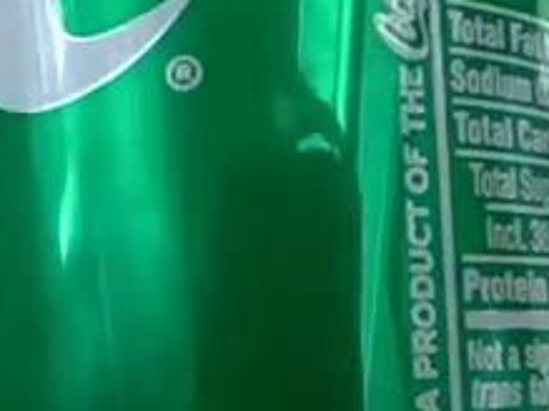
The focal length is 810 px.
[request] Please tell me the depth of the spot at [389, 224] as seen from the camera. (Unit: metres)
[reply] Depth: 0.060 m.
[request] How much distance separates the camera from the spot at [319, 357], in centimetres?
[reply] Roughly 5.7 cm from the viewpoint.
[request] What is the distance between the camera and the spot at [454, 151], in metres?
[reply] Looks like 0.063 m.
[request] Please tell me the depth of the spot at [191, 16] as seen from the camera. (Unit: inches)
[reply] Around 2.4 in.
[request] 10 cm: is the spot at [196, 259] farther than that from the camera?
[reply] no
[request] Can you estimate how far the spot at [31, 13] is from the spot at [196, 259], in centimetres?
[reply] Best guess: 2.5 cm.
